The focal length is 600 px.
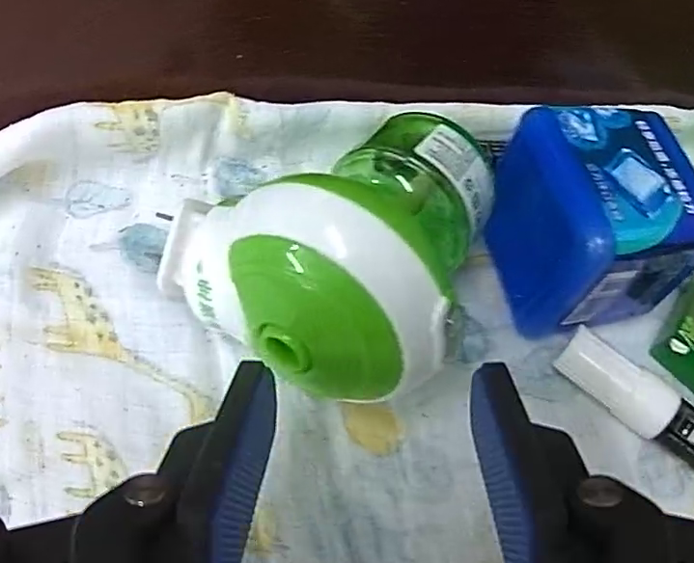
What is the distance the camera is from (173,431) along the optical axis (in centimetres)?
14.9

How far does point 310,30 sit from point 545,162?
0.08m

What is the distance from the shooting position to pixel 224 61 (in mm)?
164

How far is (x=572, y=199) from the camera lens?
0.14 metres

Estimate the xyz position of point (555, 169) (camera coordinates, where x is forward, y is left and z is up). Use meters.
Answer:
(0.148, -0.055, 0.029)

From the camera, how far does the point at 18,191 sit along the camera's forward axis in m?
0.17

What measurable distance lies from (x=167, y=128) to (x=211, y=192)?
0.03m

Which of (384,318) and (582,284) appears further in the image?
(582,284)

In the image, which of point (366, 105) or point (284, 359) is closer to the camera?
point (284, 359)

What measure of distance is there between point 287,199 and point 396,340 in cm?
3.9

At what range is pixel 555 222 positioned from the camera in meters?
0.15

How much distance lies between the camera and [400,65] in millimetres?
179

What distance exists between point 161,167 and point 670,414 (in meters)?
0.18

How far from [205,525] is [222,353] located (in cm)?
8.5

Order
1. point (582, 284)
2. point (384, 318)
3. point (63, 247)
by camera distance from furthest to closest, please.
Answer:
point (63, 247) > point (582, 284) > point (384, 318)

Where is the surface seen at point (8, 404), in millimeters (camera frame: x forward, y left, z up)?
(144, 95, -36)

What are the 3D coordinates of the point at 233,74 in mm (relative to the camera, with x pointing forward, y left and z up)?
(169, 35, 62)

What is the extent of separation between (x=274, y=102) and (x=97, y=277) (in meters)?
0.08

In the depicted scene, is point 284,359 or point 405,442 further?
point 405,442

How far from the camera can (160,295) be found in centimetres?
16.6

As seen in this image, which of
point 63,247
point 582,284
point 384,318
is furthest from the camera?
point 63,247

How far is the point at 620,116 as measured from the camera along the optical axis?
158 millimetres

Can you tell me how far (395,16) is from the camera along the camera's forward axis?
0.16 meters
